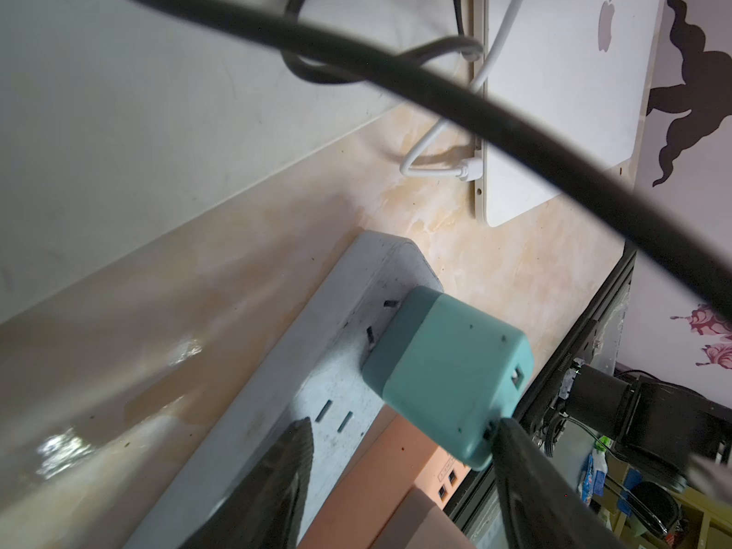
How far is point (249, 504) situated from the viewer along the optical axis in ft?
0.231

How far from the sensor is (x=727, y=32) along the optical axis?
345 mm

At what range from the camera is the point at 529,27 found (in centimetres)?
15.5

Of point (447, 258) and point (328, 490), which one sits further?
point (447, 258)

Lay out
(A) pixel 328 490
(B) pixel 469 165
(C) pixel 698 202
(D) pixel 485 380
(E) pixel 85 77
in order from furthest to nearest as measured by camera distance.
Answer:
(C) pixel 698 202 → (B) pixel 469 165 → (A) pixel 328 490 → (D) pixel 485 380 → (E) pixel 85 77

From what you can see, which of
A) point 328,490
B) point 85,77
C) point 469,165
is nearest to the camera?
point 85,77

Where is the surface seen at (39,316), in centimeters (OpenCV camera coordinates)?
(-7.8, 0.9, 8.4)

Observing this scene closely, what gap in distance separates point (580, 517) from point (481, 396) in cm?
3.4

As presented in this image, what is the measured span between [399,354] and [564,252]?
26.6 centimetres

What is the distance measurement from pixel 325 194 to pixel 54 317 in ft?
0.266

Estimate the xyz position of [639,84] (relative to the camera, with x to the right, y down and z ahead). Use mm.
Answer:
(283, -185, 286)

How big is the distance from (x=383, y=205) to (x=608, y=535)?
0.391ft

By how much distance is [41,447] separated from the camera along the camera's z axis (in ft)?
0.298

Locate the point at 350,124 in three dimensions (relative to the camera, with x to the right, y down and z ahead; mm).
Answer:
(-5, -47, 104)

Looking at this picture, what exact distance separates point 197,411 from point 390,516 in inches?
3.92

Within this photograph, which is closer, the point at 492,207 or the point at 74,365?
the point at 74,365

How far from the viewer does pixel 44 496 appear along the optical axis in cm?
9.4

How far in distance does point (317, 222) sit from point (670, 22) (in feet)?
1.973

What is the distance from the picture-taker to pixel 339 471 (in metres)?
0.123

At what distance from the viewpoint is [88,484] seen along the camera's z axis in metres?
0.099

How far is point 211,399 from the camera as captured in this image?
0.115 meters

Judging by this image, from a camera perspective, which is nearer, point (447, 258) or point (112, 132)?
point (112, 132)

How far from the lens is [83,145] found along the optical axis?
0.070m
